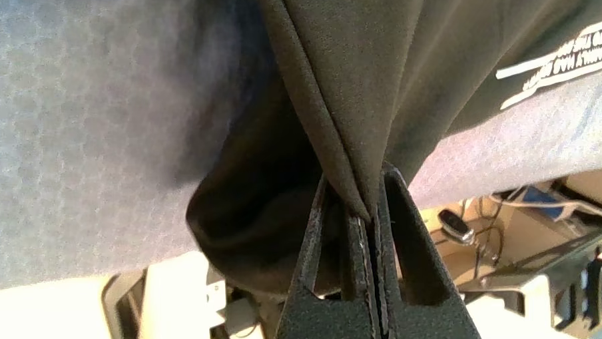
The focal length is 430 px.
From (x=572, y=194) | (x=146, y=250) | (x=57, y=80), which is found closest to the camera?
(x=57, y=80)

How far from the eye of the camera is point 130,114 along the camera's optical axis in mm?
148

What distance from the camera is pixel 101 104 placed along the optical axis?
14.3 centimetres

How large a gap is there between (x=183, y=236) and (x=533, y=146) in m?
0.255

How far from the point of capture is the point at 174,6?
0.447 ft

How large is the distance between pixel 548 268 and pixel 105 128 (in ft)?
1.687

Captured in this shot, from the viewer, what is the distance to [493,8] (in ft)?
0.601

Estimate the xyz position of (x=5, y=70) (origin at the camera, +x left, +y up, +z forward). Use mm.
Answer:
(85, 28, 128)

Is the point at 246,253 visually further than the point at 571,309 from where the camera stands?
No

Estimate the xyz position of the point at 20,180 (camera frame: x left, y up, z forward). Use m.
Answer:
(0.095, -0.004, 0.150)

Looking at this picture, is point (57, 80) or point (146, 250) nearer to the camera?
point (57, 80)

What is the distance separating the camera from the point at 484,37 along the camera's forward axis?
0.186 meters

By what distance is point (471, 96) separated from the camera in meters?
0.211

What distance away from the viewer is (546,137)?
31.3cm

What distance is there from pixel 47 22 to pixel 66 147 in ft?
0.134

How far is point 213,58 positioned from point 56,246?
9.8 centimetres

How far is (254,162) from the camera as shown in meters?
0.159

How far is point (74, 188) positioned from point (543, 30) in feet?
0.745

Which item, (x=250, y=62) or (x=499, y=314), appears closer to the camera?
(x=250, y=62)

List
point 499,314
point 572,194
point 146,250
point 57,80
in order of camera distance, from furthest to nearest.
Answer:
1. point 572,194
2. point 499,314
3. point 146,250
4. point 57,80

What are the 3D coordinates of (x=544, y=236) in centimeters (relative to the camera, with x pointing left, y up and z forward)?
(-70.5, -19.5, 120.9)

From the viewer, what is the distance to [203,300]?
65.7cm

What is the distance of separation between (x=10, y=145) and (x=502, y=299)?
0.477 m
